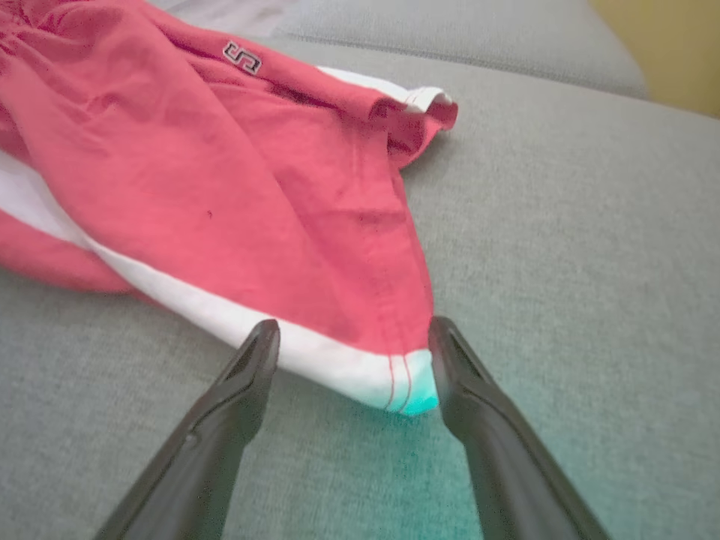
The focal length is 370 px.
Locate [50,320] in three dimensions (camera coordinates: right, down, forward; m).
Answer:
(-0.118, 0.019, 0.133)

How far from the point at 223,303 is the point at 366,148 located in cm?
10.1

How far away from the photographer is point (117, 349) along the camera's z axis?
12.8 centimetres

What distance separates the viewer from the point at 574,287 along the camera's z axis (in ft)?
0.53

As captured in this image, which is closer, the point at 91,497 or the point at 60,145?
the point at 91,497

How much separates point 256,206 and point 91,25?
0.19m

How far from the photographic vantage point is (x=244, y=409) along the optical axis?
0.261ft

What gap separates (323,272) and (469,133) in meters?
0.16

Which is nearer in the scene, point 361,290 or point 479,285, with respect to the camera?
point 361,290

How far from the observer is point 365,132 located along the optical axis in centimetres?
18.2

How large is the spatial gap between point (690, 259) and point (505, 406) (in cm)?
17.6

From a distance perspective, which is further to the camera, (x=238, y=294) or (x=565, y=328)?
(x=565, y=328)

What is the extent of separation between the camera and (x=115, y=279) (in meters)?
0.13

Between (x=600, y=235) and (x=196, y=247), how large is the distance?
0.19 metres

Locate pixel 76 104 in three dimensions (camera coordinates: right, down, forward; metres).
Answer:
(-0.145, -0.085, 0.186)

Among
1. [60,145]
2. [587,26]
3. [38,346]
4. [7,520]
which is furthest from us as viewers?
[587,26]

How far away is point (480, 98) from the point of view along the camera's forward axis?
281 mm

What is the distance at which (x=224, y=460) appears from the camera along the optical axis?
2.71 inches

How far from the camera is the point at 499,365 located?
0.14 metres

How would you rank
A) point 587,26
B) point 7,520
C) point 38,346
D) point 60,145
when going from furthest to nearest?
1. point 587,26
2. point 60,145
3. point 38,346
4. point 7,520

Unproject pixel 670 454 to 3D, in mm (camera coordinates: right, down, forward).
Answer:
(106, 63, 121)

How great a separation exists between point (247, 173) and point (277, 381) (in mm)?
83

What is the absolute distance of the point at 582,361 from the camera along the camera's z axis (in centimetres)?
13.9
